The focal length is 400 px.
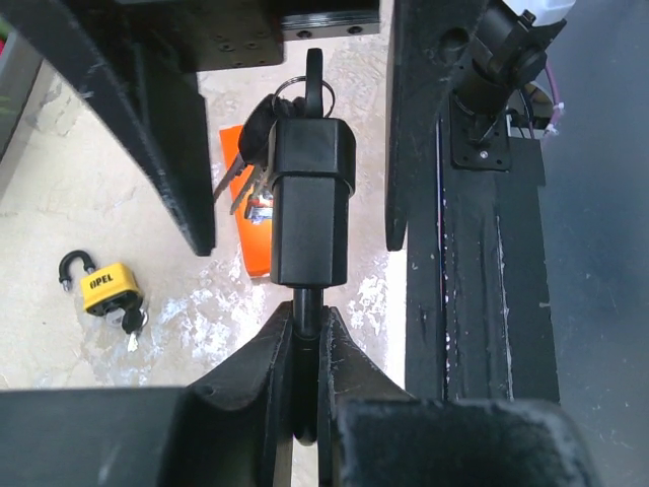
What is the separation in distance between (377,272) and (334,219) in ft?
1.045

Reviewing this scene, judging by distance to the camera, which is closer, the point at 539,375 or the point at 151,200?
the point at 539,375

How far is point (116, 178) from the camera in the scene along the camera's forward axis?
1.456 feet

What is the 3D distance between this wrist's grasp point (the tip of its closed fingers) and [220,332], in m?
0.271

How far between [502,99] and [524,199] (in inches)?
4.65

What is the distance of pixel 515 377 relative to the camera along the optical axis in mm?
386

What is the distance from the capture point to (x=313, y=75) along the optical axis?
0.129 meters

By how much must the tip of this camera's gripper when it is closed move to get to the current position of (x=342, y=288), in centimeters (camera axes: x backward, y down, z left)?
(-26.7, 1.9, -2.0)

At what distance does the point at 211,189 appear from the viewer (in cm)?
16.7

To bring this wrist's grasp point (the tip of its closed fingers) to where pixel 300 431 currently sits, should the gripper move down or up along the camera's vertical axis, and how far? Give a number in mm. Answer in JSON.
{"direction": "down", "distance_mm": 29}

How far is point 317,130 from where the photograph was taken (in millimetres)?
111

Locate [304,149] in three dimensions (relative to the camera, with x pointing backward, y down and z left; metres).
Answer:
(-0.110, -0.027, 0.007)

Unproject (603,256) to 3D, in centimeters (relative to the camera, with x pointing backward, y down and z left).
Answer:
(-43.7, 1.1, -30.5)

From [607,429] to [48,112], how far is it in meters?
0.698

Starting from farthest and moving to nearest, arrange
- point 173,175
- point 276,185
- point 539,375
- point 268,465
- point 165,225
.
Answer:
1. point 165,225
2. point 539,375
3. point 173,175
4. point 276,185
5. point 268,465

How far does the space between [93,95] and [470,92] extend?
1.449 ft

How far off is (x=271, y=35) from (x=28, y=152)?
0.450 m

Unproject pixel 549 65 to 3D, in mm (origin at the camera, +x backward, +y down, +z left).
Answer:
(-531, -246, -296)

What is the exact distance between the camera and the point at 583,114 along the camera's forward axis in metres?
0.506

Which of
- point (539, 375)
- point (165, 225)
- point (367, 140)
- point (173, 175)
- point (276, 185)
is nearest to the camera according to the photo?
point (276, 185)

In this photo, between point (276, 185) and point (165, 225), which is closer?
point (276, 185)

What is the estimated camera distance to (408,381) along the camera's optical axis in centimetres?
38.6

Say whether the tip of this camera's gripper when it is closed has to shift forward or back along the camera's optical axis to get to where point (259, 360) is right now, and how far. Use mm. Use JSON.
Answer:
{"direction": "back", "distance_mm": 58}

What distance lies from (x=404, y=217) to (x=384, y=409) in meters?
0.114

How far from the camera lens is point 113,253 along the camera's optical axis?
1.357ft

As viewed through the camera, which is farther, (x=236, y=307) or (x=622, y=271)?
(x=622, y=271)

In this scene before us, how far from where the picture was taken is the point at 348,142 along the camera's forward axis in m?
0.116
